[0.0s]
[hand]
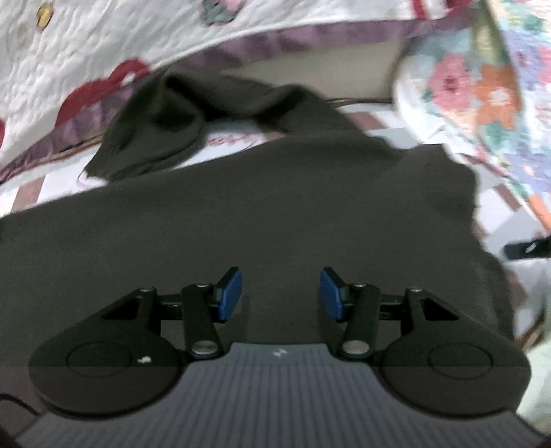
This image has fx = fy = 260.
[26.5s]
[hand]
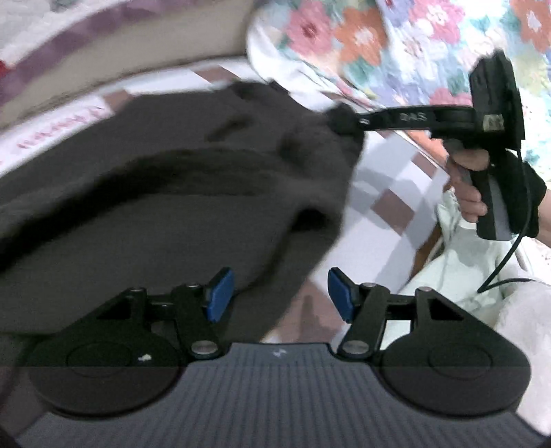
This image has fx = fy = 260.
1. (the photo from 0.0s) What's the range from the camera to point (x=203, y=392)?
4.4cm.
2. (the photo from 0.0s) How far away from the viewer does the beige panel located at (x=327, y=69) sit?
42.0cm.
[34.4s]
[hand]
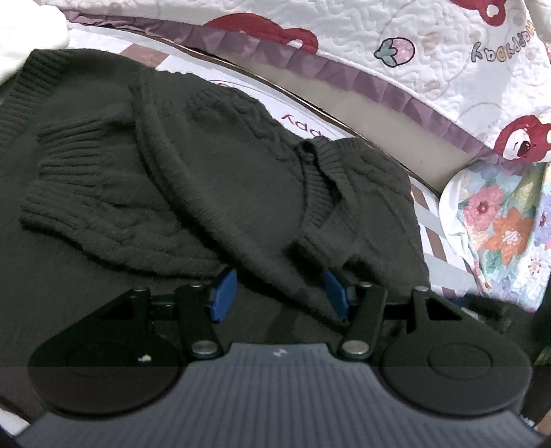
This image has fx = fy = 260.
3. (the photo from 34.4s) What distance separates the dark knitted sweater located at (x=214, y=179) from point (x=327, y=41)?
33.3cm.
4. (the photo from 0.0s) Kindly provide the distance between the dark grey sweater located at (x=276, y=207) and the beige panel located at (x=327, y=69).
32.5cm.
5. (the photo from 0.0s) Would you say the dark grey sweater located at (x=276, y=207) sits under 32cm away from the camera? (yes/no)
Yes.
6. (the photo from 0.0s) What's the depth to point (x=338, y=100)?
48.1cm.
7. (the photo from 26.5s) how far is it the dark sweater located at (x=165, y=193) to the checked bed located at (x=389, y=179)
31.4cm.
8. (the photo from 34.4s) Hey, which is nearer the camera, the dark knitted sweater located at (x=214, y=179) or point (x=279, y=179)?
The dark knitted sweater located at (x=214, y=179).
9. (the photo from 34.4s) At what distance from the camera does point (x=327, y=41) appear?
35.4cm.
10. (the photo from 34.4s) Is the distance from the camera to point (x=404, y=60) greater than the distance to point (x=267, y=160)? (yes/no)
Yes.
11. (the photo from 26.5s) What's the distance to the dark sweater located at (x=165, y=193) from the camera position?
20.0cm.
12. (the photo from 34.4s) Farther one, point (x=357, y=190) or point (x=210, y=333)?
Point (x=357, y=190).
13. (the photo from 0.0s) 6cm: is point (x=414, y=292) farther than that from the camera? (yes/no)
Yes.
